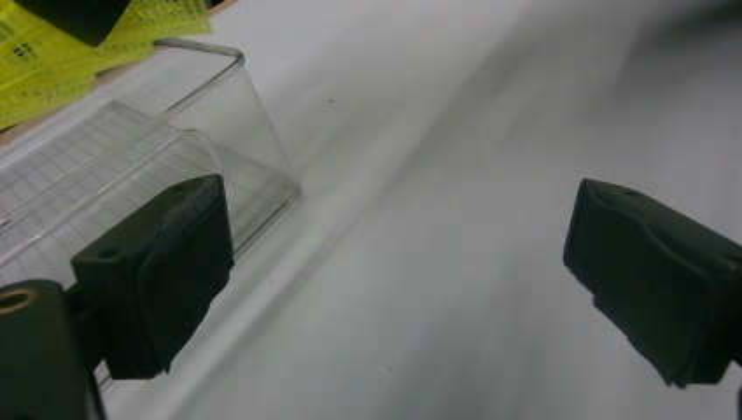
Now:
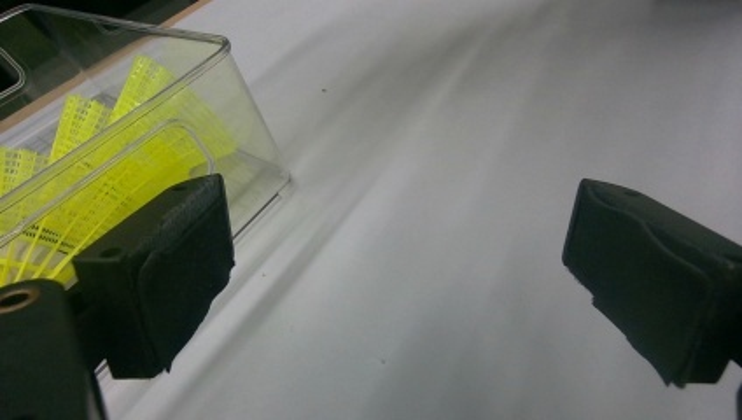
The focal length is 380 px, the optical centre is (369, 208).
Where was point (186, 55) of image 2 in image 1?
[202, 67]
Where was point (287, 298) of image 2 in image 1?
[295, 304]
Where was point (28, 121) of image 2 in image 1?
[40, 127]
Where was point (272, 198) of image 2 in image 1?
[280, 206]
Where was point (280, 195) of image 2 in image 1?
[289, 203]
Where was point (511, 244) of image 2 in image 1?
[515, 254]
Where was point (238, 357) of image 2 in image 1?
[247, 362]
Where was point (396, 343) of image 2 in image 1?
[402, 350]
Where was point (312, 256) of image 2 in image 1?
[319, 263]
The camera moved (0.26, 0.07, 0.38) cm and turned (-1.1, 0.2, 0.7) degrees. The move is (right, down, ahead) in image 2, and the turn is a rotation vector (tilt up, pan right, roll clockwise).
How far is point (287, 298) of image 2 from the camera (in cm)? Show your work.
Same point in image 1: (295, 304)
Lens distortion: small
With the camera's turn undone = (295, 304) rotated by (1.1, -0.2, -0.7) degrees = (295, 297)
Shift in x = 295 - 287 = 8 px, too small to triangulate
Depth: about 15.8 cm
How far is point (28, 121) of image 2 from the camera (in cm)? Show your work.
Same point in image 1: (40, 127)
Lens distortion: small
With the camera's turn undone = (40, 127) rotated by (1.1, -0.2, -0.7) degrees = (35, 123)
Shift in x = 35 - 28 = 7 px, too small to triangulate
Depth: about 32.6 cm
